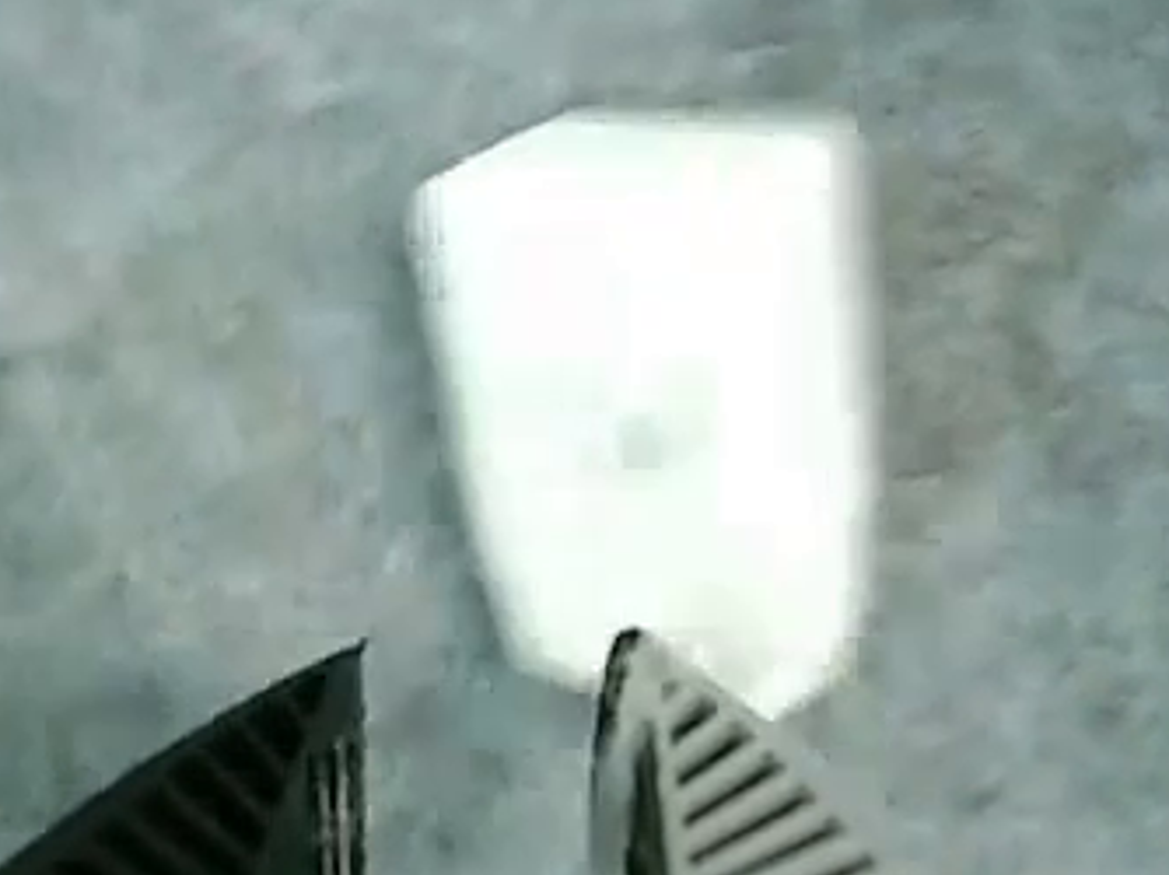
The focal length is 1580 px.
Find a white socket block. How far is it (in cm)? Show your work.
Location: (642, 278)
Edge pixels: (447, 418), (874, 408)
Size in pixels = √((874 − 447)² + (418 − 408)²) = 427 px
Actual size ≈ 4.0 cm
Depth = focal length × actual size / size in pixels = 1580 × 4.0 / 427 = 14.8 cm
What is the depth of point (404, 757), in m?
0.17
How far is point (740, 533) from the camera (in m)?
0.15
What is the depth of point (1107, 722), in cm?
16.2
